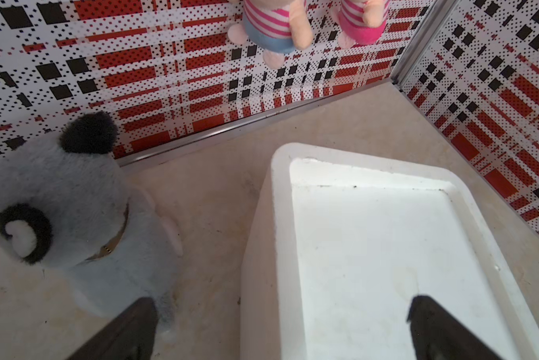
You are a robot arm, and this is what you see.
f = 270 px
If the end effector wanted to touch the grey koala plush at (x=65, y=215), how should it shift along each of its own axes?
left: 178 millimetres / down: 49 millimetres / forward: 113 millimetres
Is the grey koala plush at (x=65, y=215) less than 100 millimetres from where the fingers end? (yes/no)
no
